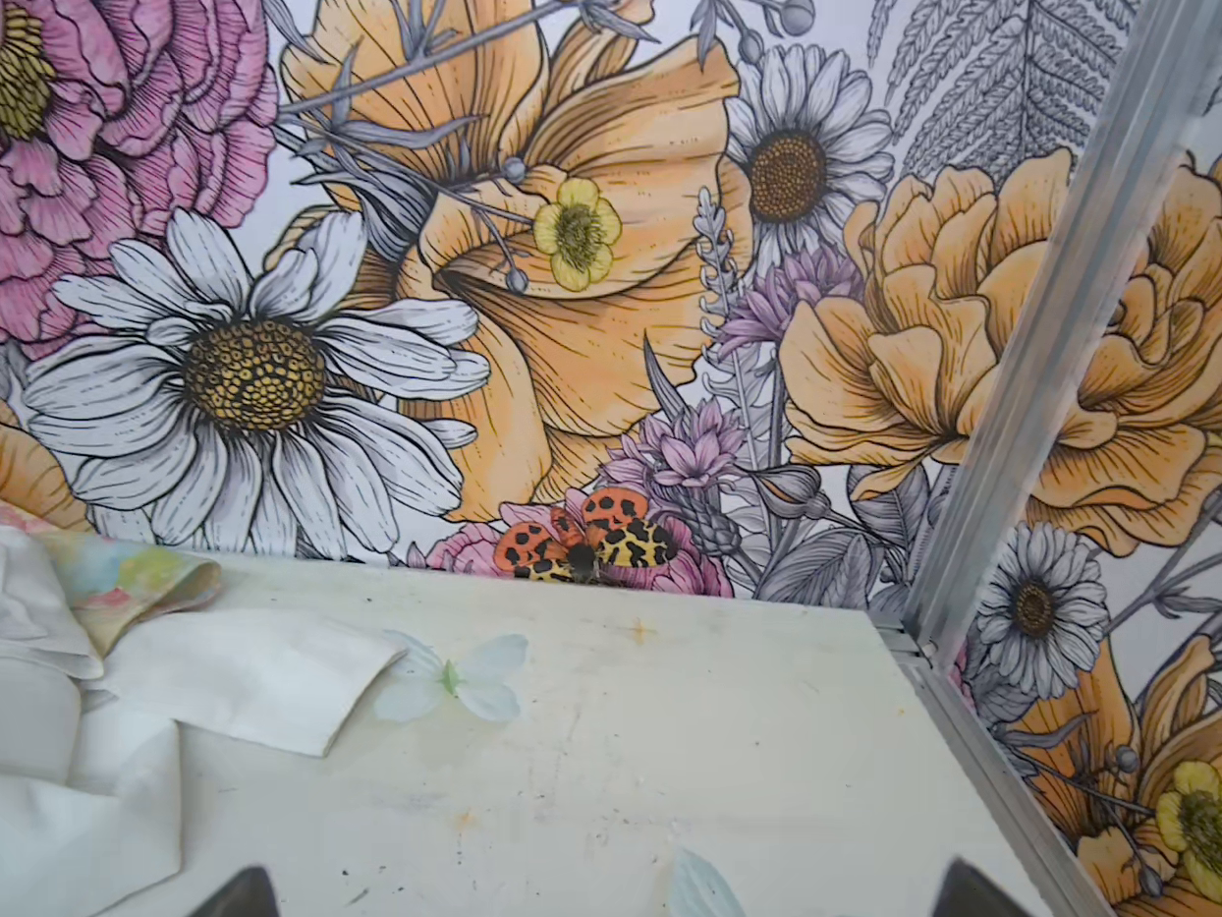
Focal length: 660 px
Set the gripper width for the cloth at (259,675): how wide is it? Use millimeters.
My estimate is 82mm.
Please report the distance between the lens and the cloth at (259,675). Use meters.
The cloth at (259,675) sits about 0.391m away.
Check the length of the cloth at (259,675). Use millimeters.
Probably 144mm.
